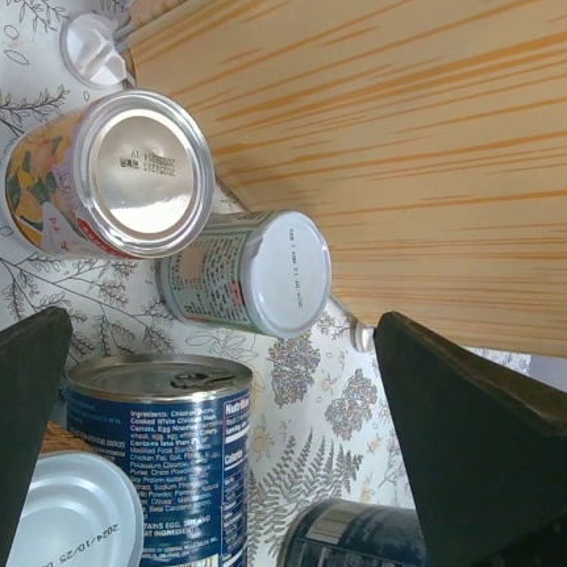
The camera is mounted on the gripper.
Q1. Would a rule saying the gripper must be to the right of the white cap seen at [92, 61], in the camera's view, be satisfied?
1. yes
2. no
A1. 1

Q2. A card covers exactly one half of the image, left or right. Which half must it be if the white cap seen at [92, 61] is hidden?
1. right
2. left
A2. 2

